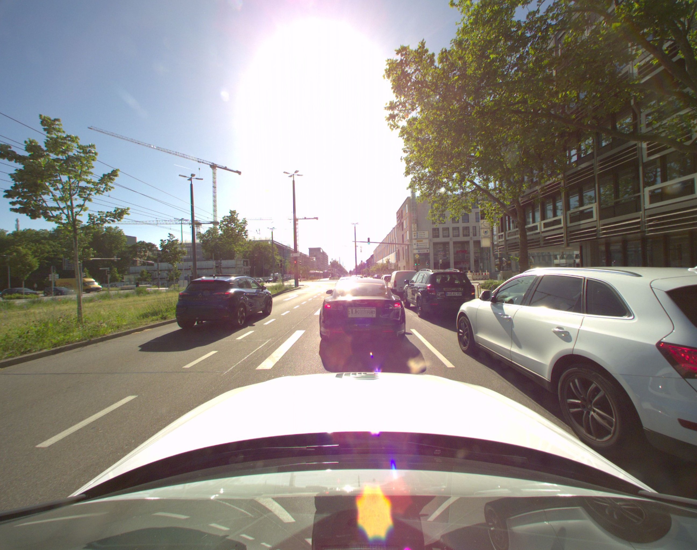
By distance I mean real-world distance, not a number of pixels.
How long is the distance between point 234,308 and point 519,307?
681 cm

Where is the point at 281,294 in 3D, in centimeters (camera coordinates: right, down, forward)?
(-582, 167, 2103)

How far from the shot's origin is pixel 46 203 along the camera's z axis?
7.04m

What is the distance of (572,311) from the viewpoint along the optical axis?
2.62 metres

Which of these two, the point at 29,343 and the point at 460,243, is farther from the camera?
the point at 460,243

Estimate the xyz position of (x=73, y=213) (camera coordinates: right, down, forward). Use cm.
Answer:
(-802, -170, 748)

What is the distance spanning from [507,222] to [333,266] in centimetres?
5068

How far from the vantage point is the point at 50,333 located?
6.00 metres

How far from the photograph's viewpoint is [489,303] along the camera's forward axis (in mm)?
4298

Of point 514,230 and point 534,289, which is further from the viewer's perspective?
point 514,230

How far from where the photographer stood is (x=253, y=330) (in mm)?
7278

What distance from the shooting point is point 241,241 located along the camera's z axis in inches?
692

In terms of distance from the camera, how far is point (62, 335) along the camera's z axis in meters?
6.11

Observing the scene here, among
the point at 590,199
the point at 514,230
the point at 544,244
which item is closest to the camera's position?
the point at 590,199

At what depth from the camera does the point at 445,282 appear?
853 centimetres

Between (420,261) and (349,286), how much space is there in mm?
67299

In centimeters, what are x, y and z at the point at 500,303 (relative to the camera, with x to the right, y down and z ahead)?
(232, 46, 411)

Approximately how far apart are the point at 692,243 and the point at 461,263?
5759 centimetres

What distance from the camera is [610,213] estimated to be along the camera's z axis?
1693 cm

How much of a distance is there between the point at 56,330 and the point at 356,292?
7434mm

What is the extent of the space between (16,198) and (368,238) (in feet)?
93.1

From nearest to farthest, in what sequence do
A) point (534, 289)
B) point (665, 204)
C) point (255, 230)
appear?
1. point (534, 289)
2. point (665, 204)
3. point (255, 230)

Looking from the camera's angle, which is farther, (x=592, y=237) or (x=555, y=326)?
(x=592, y=237)
